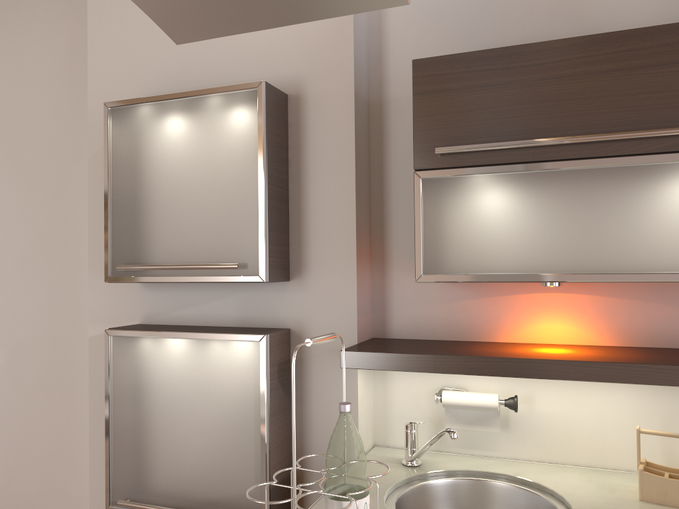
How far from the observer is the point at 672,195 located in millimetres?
1354

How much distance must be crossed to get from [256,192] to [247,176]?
0.19 feet

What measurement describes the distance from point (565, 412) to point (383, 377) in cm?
56

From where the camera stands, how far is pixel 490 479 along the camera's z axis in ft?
5.42

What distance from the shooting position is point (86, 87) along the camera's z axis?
93.8 inches

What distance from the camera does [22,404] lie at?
248cm

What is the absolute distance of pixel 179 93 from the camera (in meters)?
1.84

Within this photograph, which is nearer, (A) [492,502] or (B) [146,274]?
(A) [492,502]

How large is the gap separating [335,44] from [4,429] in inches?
83.2

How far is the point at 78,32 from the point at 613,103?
2.06 meters

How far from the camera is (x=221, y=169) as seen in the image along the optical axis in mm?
1788

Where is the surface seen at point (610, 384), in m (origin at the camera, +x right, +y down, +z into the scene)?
(0.77, 0.37, 1.68)

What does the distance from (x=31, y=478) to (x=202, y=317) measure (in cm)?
119

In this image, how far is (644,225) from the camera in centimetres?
137

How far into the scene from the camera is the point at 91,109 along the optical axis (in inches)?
85.8

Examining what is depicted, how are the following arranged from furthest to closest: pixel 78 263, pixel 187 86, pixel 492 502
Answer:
pixel 78 263, pixel 187 86, pixel 492 502

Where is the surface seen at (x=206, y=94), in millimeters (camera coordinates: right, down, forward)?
(-408, -491, 1804)

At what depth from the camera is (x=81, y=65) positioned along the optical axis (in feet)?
7.85

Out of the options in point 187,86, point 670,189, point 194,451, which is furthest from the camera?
point 187,86

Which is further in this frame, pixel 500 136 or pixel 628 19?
pixel 628 19

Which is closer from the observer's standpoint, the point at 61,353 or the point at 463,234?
the point at 463,234

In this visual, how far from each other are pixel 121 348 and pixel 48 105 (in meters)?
1.19

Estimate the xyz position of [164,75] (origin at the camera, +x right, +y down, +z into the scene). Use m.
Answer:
(-0.62, -0.63, 2.06)
